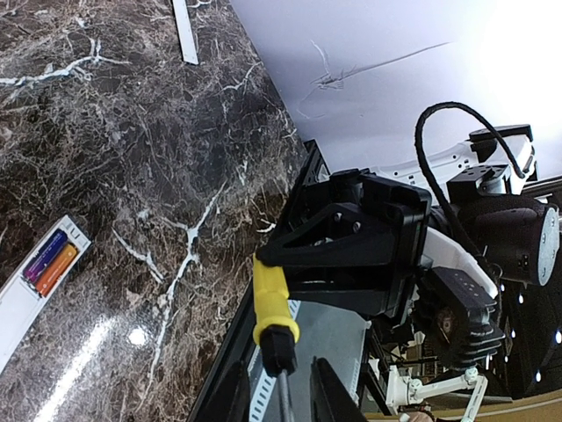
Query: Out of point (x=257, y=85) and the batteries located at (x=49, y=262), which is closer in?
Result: the batteries located at (x=49, y=262)
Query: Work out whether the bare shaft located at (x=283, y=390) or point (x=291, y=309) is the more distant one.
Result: point (x=291, y=309)
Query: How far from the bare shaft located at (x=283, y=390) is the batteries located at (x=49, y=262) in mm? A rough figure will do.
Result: 177 millimetres
